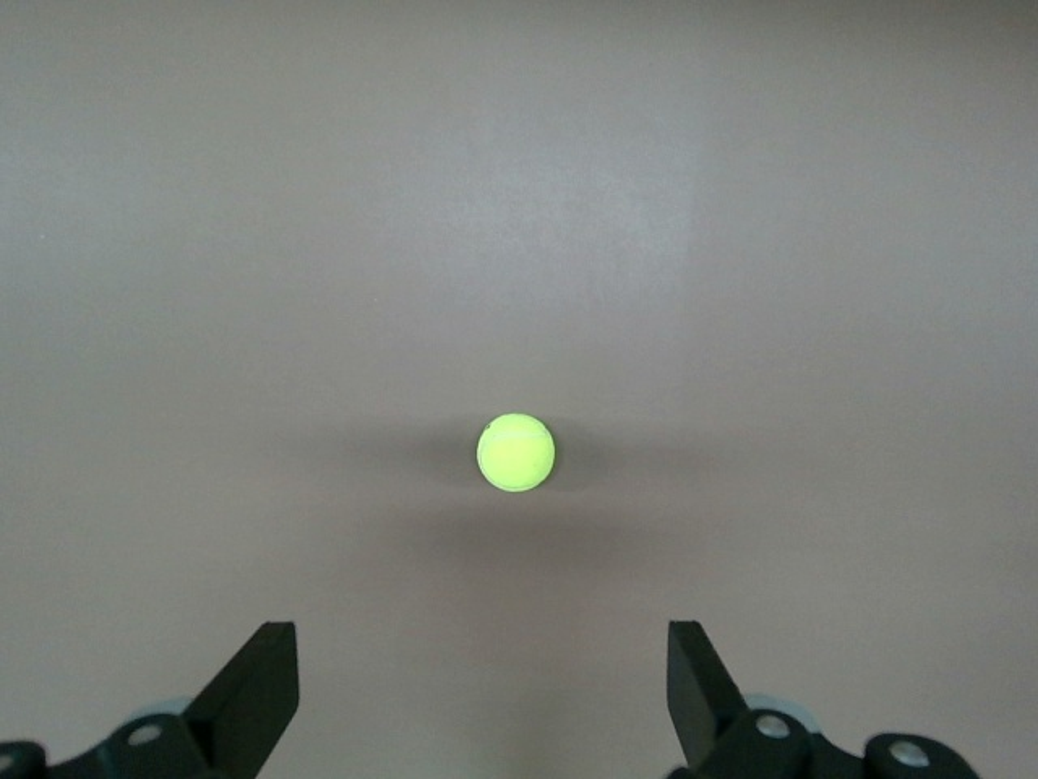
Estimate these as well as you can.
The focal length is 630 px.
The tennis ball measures 5.6 centimetres across.
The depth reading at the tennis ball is 45.4 centimetres.
